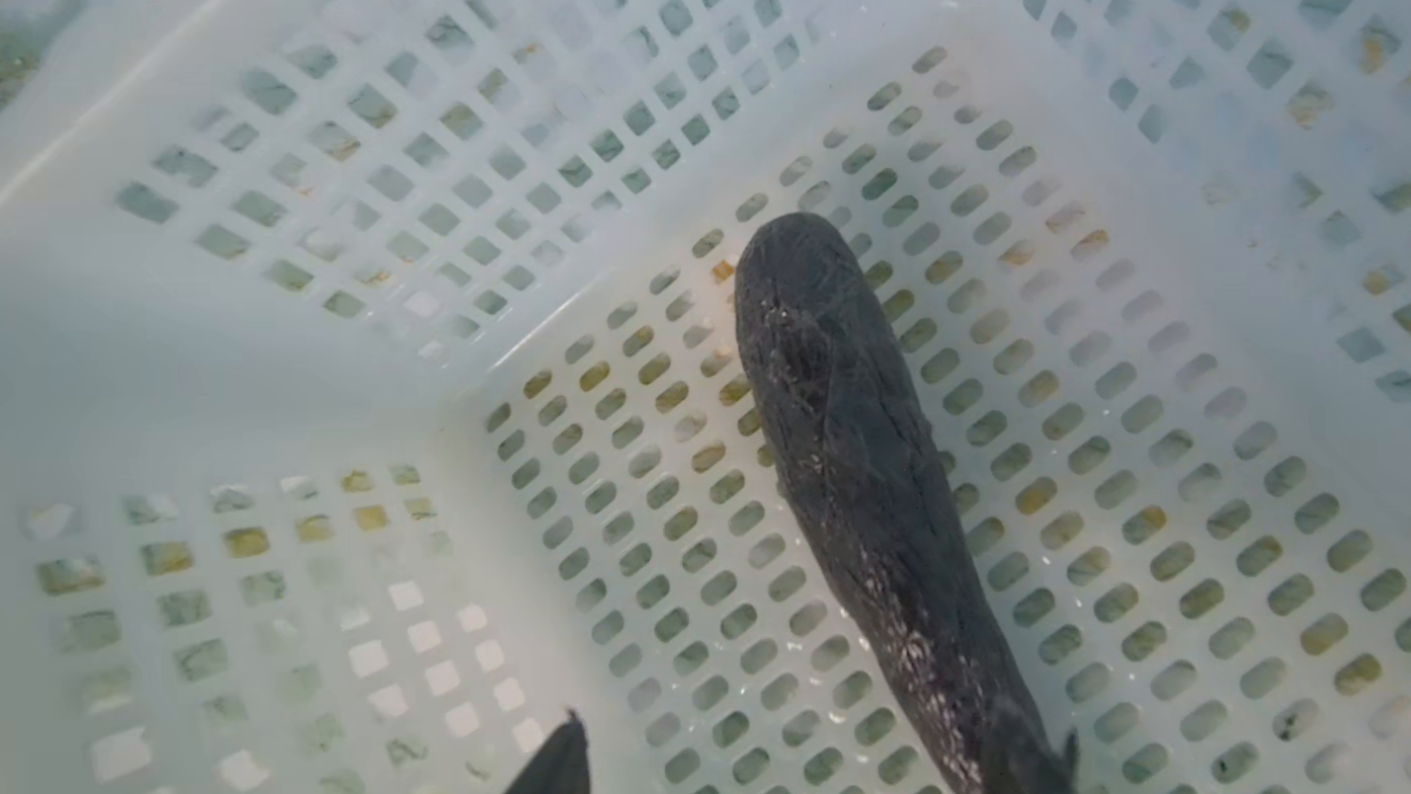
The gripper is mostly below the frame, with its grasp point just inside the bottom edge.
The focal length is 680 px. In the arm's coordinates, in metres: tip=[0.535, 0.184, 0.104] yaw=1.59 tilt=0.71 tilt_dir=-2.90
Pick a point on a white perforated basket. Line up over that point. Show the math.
White perforated basket: pixel (75, 201)
Going straight down, the gripper lands at: (829, 662)
Gap right in the picture ≈ -0.126 m
Gap up in the picture ≈ 0.083 m
Picture right, in the arm's axes = (cos(yaw), sin(yaw)) = (cos(1.59), sin(1.59)) = (-0.019, 1.000)
Picture up, in the arm's axes = (-sin(yaw), cos(yaw)) = (-1.000, -0.019)
Move = gap right · picture right + gap up · picture up = -0.126 · (-0.019, 1.000) + 0.083 · (-1.000, -0.019) = (-0.081, -0.128) m
Target = tip + move = (0.535, 0.184) + (-0.081, -0.128) = (0.454, 0.056) m
Distance to move = √((-0.081)² + (-0.128)²) = 0.151 m
Already lined up (within 0.02 m)? 0.151 ≥ 0.02, so no
